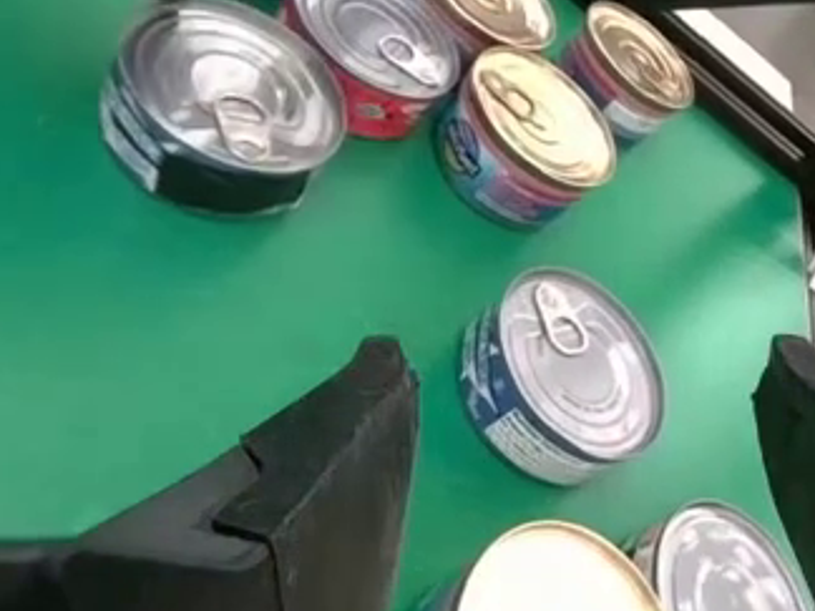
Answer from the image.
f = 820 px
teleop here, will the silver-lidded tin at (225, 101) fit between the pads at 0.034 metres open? nope
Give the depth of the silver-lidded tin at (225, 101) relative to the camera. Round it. 0.30 metres
